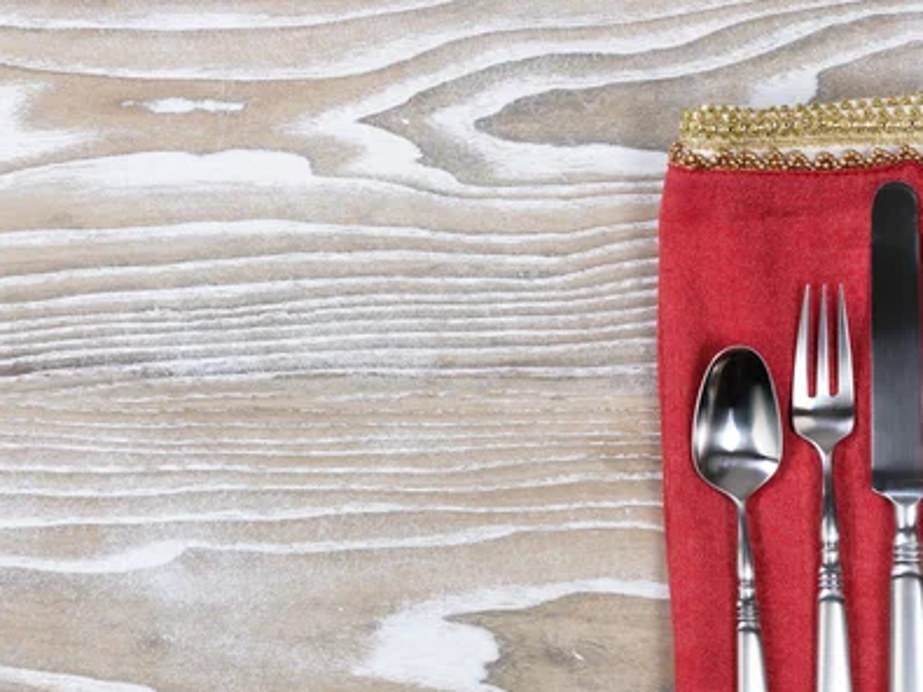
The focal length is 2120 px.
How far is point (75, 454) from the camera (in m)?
0.80
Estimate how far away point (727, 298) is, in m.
0.78
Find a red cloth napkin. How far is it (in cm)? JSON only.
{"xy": [758, 309], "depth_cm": 77.4}
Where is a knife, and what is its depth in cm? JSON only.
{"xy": [900, 471], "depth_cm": 75.9}
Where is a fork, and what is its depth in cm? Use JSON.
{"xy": [833, 632], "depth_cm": 75.7}
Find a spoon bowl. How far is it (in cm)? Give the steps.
Position in the image: (737, 424)
Opposite edges: (737, 347), (737, 503)
Apparent span = 503 - 347 = 156 px
Physical span ~ 5.7 cm
Depth = focal length * physical span / apparent span = 2120 * 5.7 / 156 = 77.5 cm
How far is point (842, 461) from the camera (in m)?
0.77
